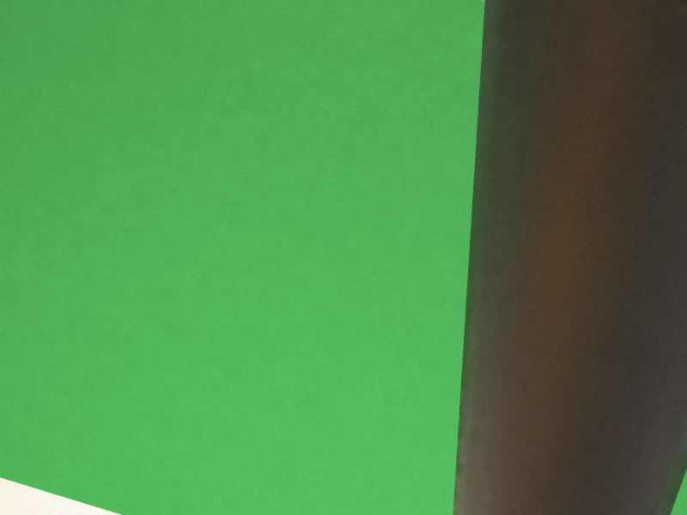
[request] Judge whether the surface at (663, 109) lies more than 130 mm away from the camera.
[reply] yes
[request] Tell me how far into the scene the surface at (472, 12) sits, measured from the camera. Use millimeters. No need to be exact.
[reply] 3007 mm
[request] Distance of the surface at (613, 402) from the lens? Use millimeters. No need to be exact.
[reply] 225 mm
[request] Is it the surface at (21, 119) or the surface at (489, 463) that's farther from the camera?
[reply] the surface at (21, 119)
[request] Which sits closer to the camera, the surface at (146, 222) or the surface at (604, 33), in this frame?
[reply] the surface at (604, 33)
